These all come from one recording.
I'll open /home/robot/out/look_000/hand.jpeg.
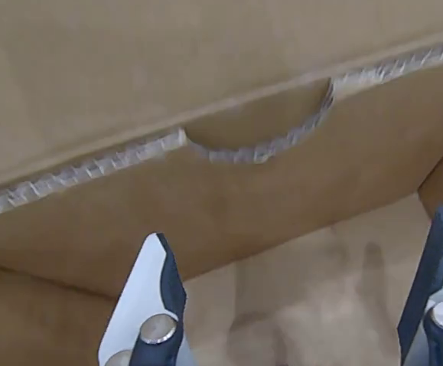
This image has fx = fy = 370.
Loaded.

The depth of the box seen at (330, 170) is 17.6 cm.
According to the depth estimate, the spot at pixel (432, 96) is 14.2 cm from the camera.
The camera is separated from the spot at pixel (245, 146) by 14.6 cm.
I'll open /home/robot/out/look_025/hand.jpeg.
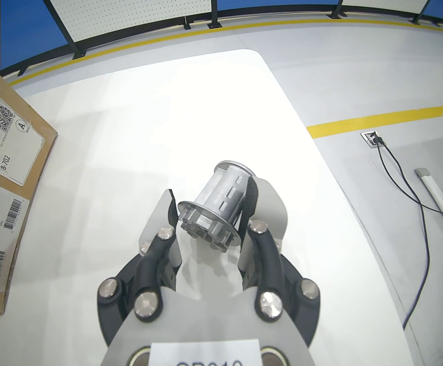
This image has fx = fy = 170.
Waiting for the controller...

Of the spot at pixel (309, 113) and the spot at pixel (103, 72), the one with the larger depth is the spot at pixel (103, 72).
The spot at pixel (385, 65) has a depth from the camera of 124.6 cm.
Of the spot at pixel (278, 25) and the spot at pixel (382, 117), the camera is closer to the spot at pixel (382, 117).
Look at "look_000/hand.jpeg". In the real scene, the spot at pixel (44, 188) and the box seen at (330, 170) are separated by 11.5 cm, point to point.
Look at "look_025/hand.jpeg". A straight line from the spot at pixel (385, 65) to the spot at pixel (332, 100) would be 80.4 cm long.
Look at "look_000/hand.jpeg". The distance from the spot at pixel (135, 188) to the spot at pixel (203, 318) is 13.5 cm.
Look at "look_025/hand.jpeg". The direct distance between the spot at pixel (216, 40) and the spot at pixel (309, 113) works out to 123.9 cm.
